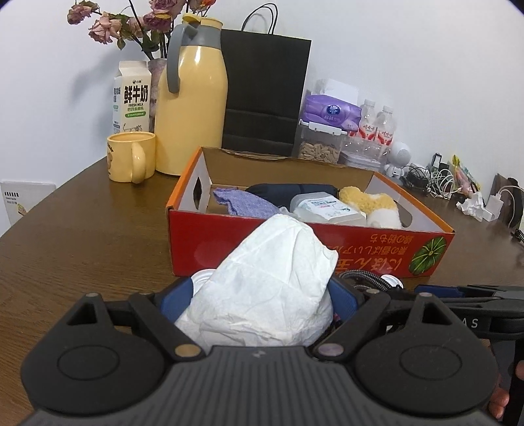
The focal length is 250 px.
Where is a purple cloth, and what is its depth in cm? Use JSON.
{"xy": [241, 203], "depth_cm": 26.6}
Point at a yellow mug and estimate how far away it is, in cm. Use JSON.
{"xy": [130, 150], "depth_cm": 35.6}
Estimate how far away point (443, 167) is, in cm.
67.4
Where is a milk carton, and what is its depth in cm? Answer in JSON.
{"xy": [131, 90], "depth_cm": 41.9}
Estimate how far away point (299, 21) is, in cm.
50.2
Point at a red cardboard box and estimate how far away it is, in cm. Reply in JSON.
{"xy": [204, 234], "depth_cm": 19.3}
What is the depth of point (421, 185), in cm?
66.6
